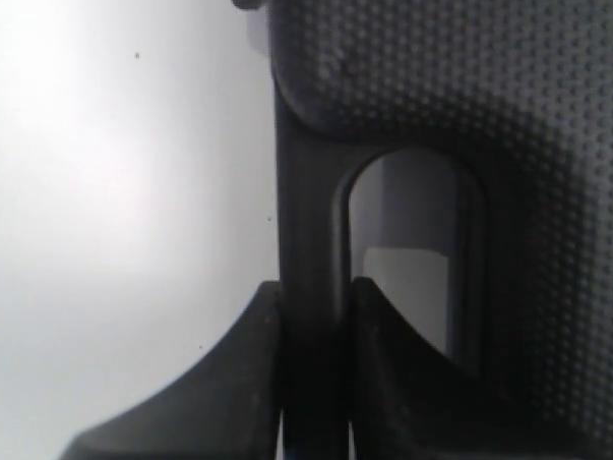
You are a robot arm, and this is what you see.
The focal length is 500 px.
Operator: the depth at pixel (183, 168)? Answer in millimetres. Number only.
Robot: 139
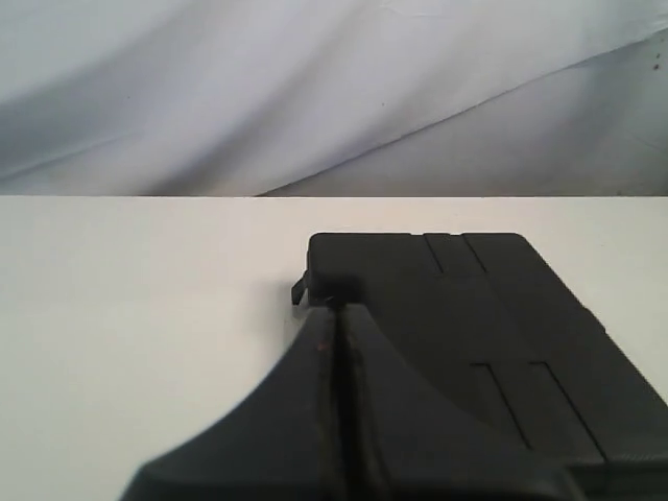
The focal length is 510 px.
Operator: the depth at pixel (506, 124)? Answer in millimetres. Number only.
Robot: 953
